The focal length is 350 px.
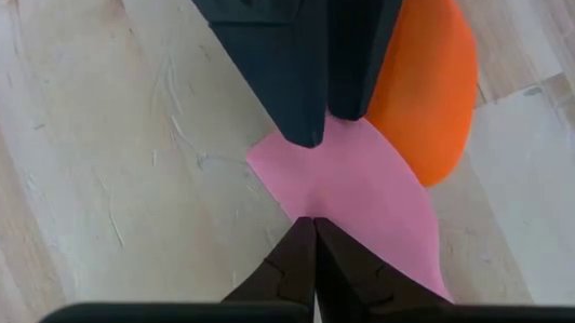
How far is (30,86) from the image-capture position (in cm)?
11.0

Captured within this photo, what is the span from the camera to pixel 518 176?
0.11 metres

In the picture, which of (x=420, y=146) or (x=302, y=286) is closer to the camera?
(x=302, y=286)

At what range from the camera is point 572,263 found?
112 millimetres

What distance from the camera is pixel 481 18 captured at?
0.12 metres

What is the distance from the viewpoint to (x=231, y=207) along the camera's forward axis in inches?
4.28

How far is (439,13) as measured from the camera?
0.11m

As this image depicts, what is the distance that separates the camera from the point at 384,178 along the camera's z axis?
10.2cm

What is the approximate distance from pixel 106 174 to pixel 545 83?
14.6cm

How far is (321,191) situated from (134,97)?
0.07 metres

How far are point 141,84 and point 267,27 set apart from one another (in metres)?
0.06

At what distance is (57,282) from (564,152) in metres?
0.17

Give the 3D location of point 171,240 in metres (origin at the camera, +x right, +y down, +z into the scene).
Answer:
(-0.036, 0.024, 0.107)

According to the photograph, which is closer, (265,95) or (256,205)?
(265,95)

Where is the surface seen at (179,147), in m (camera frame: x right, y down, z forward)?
(-0.034, -0.004, 0.110)

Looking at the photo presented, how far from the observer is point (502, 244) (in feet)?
0.36

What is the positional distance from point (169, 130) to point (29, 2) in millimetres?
63

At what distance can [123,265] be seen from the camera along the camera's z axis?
0.10 m

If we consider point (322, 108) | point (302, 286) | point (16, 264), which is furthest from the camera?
point (16, 264)

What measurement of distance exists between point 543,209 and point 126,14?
0.15 metres

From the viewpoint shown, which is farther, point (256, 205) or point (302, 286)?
point (256, 205)

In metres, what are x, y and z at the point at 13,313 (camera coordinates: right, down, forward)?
(-0.083, 0.046, 0.102)

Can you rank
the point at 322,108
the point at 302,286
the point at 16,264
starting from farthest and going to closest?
the point at 16,264, the point at 322,108, the point at 302,286
